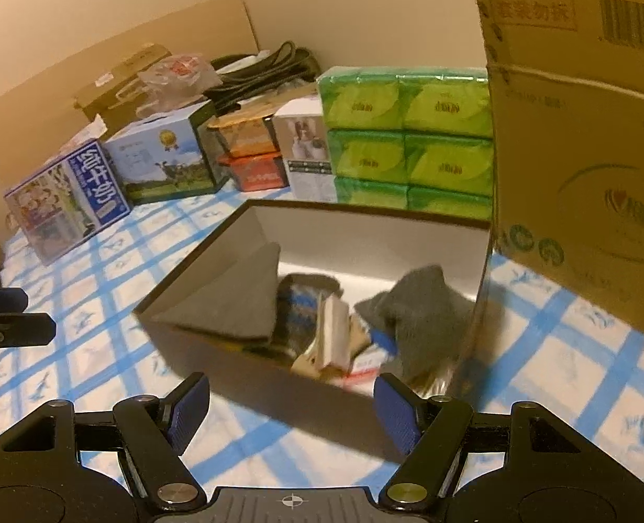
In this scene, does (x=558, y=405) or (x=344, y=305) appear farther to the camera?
(x=344, y=305)

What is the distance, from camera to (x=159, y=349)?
0.427 meters

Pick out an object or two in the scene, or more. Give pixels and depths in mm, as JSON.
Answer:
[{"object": "folded grey cloth", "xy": [241, 302], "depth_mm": 446}, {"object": "tall cardboard box", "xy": [607, 134], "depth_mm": 298}, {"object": "back wall stand milk cartons", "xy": [73, 197], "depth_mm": 825}, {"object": "brown open box", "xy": [199, 343], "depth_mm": 352}, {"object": "crumpled grey cloth", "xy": [424, 312], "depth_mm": 336}]

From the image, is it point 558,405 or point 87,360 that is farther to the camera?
point 87,360

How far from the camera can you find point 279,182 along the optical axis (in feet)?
2.723

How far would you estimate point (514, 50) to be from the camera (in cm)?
34.1

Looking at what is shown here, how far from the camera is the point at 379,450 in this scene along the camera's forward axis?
1.054 ft

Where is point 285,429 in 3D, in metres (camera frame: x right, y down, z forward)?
(-0.037, 0.176, 0.383)

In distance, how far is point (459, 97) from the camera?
45.2cm

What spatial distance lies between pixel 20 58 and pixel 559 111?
1835mm

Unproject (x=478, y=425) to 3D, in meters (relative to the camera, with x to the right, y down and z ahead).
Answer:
(0.037, 0.037, 0.081)

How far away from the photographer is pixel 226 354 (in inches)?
13.16

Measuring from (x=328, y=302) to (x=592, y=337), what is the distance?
1.069 feet

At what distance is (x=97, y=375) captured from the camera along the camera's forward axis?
492 mm

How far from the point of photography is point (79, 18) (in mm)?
1203

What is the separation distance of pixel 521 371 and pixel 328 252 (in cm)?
30.0

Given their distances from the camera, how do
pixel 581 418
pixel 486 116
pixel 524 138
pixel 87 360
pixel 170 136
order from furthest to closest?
1. pixel 170 136
2. pixel 87 360
3. pixel 486 116
4. pixel 524 138
5. pixel 581 418

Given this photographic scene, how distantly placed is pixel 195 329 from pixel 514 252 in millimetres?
431
